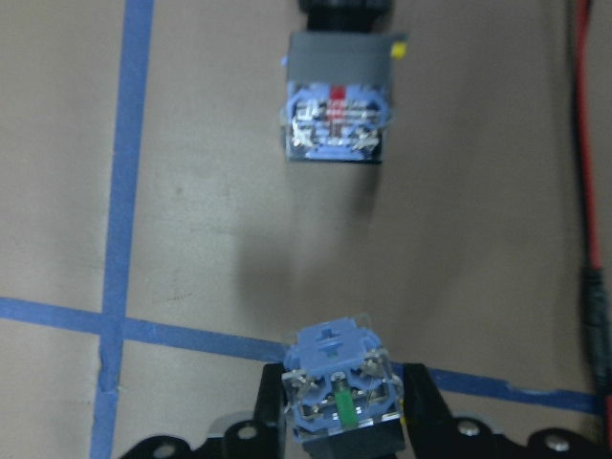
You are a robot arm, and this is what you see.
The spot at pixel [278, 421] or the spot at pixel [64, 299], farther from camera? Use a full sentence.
In this photo, of the spot at pixel [278, 421] and the spot at pixel [64, 299], the more distant one is the spot at pixel [64, 299].
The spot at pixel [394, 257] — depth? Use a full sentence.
The distance between the lens and the spot at pixel [394, 257] is 7.3 in.
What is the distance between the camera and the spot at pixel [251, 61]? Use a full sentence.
Measured from the camera, the spot at pixel [251, 61] is 6.5 in away.
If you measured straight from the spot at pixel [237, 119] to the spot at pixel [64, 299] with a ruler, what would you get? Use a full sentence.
The estimated distance from the spot at pixel [64, 299] to the spot at pixel [237, 119] is 4.2 in.
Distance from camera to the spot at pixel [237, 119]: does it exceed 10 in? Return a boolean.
false
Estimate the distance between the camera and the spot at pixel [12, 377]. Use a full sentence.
Relative to the camera, the spot at pixel [12, 377] sits at a depth of 7.7 in.
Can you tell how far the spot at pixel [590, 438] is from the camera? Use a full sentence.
In this image, the depth of the spot at pixel [590, 438] is roughly 8.1 in.
